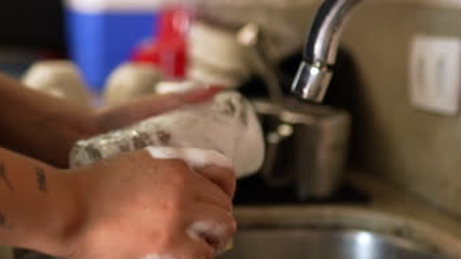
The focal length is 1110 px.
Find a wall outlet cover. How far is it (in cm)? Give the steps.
Position in the image: (436, 74)
Opposite edges: (433, 36), (440, 114)
Size in pixels = √((440 - 433)² + (114 - 36)²) = 78 px
Actual size ≈ 11.0 cm
Distance = focal length × actual size / size in pixels = 1110 × 11.0 / 78 = 156.5 cm
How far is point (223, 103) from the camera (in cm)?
127.9
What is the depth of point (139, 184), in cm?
99.9
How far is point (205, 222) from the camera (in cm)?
102.0
